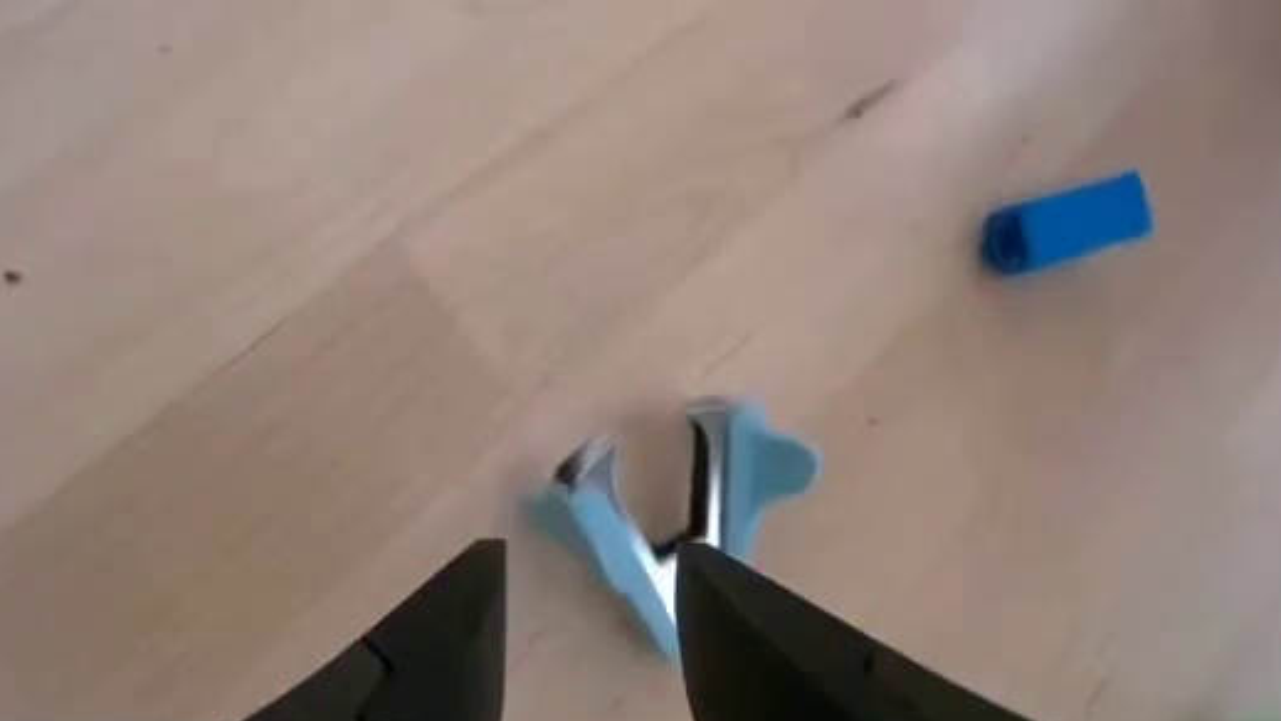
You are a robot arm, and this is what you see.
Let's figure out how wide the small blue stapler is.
0.017 metres
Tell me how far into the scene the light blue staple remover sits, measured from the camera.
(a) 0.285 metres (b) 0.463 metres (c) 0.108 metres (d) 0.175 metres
(d) 0.175 metres
